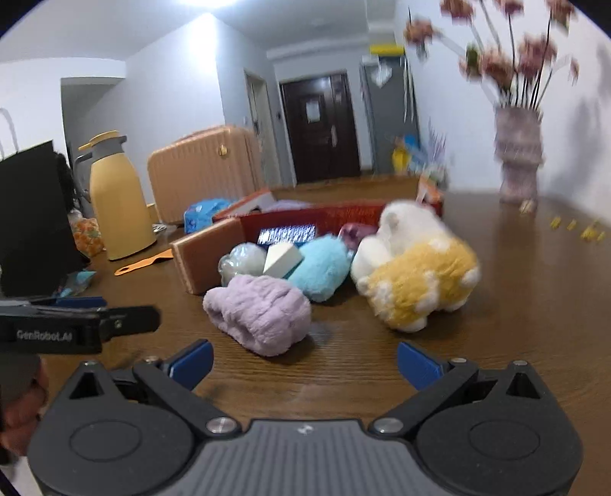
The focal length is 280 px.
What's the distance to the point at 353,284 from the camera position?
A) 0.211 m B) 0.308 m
B
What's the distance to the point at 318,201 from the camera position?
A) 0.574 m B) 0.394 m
A
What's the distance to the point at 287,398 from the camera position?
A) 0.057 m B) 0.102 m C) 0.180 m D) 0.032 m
C
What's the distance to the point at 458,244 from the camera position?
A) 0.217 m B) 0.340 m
A
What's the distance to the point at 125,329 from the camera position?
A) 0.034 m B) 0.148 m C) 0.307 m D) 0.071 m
B
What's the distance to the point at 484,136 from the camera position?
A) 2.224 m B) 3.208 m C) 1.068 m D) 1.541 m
C
